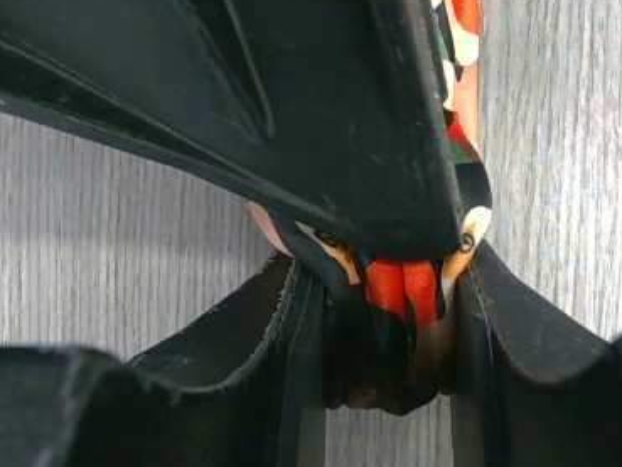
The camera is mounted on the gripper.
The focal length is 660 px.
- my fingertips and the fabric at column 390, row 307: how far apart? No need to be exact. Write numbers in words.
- four centimetres
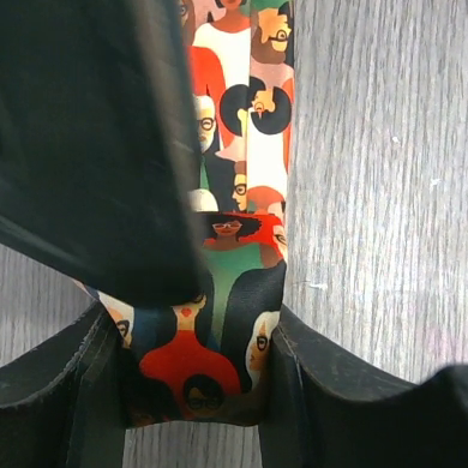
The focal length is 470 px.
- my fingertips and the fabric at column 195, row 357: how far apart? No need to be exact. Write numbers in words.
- five centimetres
